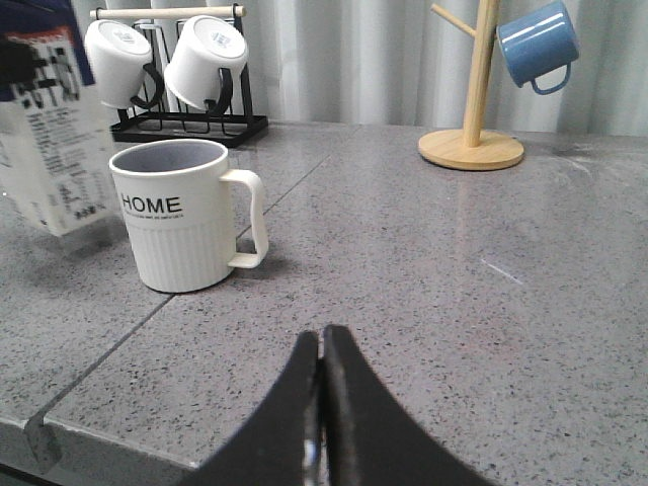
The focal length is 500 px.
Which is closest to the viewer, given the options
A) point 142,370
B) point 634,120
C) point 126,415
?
point 126,415

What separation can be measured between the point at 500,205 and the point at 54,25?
40.9cm

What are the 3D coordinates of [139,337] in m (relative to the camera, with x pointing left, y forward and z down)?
(0.120, 0.330, 0.070)

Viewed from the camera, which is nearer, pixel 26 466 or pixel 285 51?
pixel 26 466

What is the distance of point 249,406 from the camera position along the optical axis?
0.895 feet

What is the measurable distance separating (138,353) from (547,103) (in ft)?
2.120

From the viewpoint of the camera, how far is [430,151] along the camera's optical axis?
61.7cm

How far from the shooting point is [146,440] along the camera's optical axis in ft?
0.837

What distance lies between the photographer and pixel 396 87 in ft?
2.531

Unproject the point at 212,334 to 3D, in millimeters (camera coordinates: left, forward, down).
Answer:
(72, 329, 68)

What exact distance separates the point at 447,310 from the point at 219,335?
0.508ft

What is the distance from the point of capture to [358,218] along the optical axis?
48.2cm

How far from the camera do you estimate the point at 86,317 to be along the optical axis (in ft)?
1.158

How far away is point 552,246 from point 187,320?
0.297m

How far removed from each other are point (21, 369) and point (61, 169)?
148mm

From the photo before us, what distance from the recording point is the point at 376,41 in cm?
73.6

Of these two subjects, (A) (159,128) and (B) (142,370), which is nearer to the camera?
(B) (142,370)

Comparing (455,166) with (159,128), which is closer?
(455,166)

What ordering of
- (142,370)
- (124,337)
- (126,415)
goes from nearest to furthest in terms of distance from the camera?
(126,415), (142,370), (124,337)

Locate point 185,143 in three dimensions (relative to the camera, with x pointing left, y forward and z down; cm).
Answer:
(10.5, 38.8, -6.8)

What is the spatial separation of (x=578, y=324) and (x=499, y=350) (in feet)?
0.206

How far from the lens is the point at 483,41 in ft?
1.866

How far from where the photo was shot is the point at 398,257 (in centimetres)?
41.1
